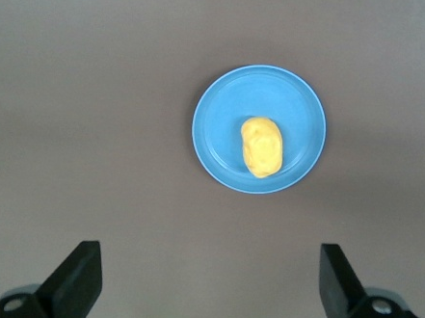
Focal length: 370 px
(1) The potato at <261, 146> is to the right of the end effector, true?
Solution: yes
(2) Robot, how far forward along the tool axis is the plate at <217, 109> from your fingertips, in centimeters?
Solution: 39.9 cm
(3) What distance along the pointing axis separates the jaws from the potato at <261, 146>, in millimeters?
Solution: 367 mm
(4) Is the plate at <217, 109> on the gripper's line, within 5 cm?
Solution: yes
